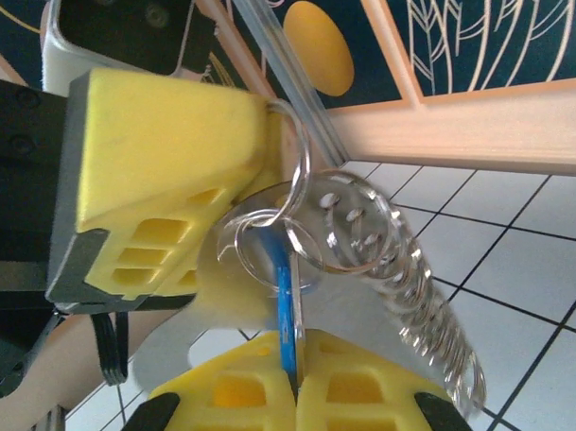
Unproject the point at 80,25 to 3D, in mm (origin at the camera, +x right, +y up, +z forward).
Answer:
(-69, 63, 123)

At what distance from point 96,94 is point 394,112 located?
2.055 feet

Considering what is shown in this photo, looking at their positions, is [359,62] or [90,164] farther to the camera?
[359,62]

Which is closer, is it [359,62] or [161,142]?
[161,142]

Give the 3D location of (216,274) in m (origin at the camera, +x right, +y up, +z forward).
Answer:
(-0.019, -0.015, 0.097)

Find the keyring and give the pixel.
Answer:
[406,284]

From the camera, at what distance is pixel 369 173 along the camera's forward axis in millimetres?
711

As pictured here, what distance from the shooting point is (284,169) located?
7.1 cm

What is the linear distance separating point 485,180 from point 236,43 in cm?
50.2

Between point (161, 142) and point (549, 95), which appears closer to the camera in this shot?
point (161, 142)

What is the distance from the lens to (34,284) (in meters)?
0.11

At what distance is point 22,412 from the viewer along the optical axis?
0.63 metres

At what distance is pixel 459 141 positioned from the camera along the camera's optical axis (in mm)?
571

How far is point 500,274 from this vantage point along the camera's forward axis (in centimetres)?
39.1

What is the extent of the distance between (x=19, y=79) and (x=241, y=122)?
65.6cm

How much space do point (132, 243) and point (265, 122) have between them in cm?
3.7

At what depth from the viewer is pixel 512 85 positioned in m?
0.45

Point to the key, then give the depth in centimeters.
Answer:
[288, 315], 7.6 centimeters

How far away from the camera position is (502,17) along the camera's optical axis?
16.07 inches
